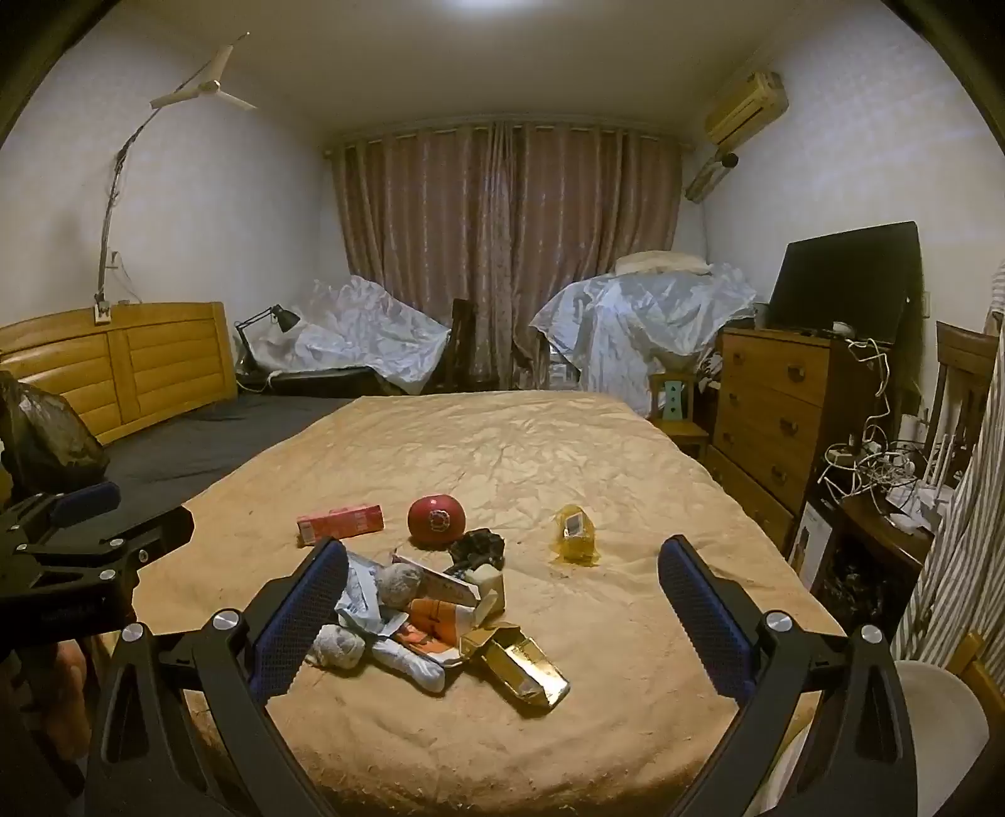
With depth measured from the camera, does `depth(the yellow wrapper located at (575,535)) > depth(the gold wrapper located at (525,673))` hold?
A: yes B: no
A
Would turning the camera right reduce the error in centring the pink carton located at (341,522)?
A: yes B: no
B
